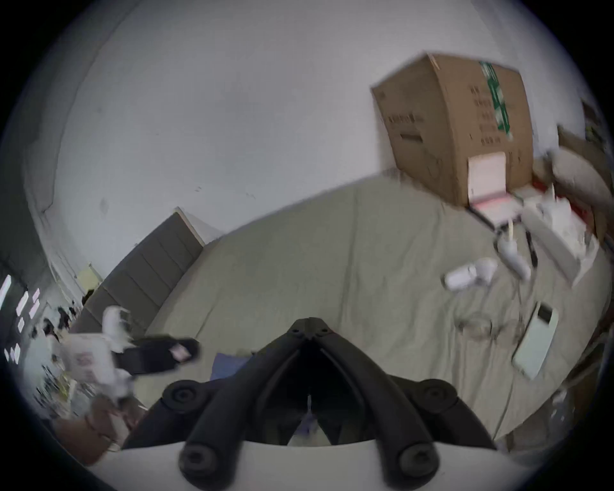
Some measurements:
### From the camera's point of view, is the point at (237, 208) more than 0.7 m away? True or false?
True

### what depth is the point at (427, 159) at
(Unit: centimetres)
About 56.8 cm

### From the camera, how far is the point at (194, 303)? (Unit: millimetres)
About 672 mm

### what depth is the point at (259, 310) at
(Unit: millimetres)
About 498 mm

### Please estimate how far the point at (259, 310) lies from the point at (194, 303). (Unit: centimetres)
About 39.7 cm

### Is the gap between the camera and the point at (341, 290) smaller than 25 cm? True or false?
False

